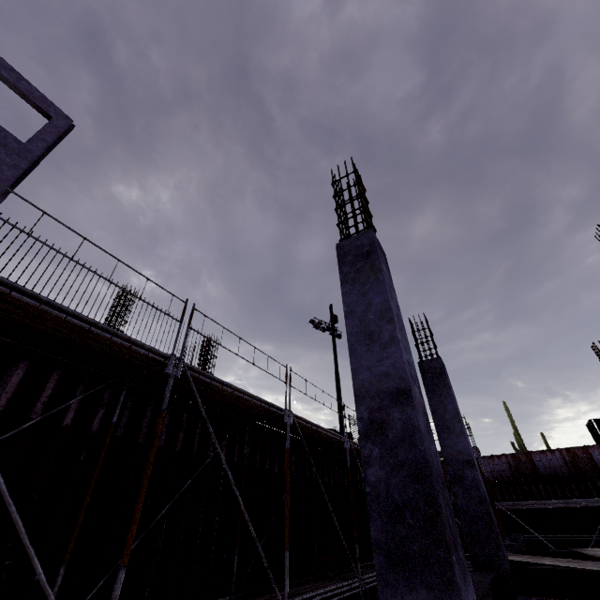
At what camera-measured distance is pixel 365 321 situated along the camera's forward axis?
3.67m

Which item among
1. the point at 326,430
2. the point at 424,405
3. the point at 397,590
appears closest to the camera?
the point at 397,590

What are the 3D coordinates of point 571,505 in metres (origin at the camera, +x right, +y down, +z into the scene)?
(10.65, 8.08, 11.77)

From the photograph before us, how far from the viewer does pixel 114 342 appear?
5344mm

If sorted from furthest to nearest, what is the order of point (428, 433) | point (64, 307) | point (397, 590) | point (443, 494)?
1. point (64, 307)
2. point (428, 433)
3. point (443, 494)
4. point (397, 590)

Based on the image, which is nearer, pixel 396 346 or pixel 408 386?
pixel 408 386

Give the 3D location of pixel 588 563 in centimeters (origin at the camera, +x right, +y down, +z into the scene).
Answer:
(526, 482, 548)

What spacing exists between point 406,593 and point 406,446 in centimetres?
100

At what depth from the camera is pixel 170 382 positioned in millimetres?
5574

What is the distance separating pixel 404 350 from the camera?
3.39 metres

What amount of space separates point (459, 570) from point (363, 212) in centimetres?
429

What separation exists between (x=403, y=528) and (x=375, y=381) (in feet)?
4.11

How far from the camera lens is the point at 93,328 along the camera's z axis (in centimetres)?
470

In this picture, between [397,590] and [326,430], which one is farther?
[326,430]

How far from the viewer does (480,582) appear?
4035 mm

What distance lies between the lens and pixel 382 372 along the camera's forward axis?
3217mm

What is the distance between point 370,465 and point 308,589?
7.82 meters

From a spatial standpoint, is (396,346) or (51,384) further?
(51,384)

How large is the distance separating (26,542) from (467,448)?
745 centimetres

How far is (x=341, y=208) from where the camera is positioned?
5.68m

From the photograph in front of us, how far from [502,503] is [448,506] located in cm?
1276

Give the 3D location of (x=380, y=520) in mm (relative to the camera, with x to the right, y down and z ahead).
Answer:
(682, 1877, 2551)

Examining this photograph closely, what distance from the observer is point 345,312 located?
3.89 metres
